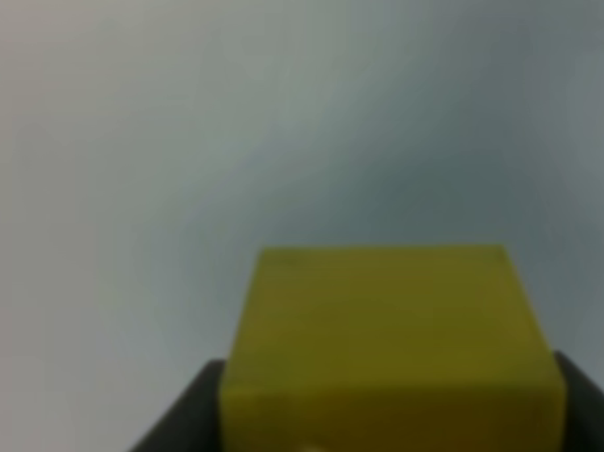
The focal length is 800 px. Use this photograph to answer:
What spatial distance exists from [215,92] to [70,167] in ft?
0.150

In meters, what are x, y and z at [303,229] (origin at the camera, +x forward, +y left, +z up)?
(0.242, 0.000, -0.001)

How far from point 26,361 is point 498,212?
0.150 metres

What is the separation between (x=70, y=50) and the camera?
0.720 feet

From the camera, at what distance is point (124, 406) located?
0.102 meters

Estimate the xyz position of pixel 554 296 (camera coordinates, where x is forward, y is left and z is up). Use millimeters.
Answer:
(261, -83, -23)

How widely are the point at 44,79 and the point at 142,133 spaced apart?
29mm

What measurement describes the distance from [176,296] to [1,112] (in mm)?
72

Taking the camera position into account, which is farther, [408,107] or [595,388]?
[408,107]

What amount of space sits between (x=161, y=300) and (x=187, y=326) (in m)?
0.012

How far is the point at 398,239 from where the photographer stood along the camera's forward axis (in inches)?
9.73

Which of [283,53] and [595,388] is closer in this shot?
[595,388]

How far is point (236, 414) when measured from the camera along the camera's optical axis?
0.350 ft

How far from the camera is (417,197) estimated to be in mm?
242

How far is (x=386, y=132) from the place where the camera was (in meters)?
0.233

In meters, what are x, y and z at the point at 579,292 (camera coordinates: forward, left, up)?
(0.261, -0.092, -0.022)

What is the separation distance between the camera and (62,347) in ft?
0.818

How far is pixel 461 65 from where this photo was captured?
0.228 metres

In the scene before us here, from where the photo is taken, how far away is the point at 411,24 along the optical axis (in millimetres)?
222

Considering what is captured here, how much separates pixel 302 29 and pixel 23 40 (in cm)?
7.4

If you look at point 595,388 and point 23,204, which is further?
point 23,204
